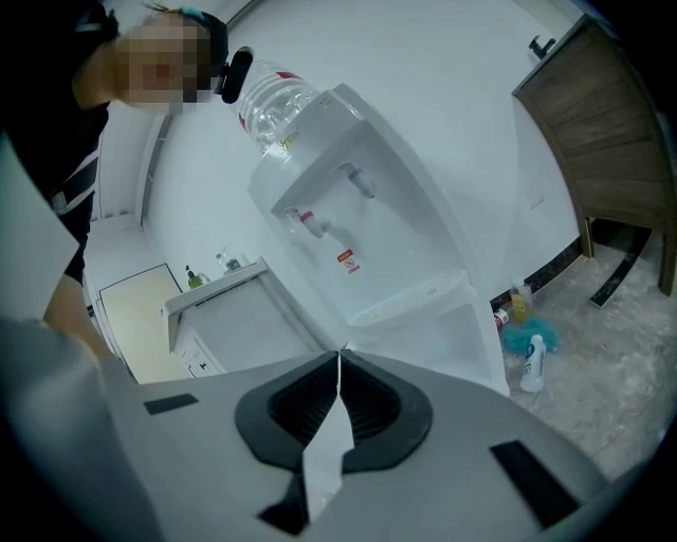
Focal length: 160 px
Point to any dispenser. (360,232)
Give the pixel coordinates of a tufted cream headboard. tufted cream headboard not found
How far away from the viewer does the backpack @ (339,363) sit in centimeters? no backpack in view
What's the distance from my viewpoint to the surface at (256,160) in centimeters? ~63 centimetres
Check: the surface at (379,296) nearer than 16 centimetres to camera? no
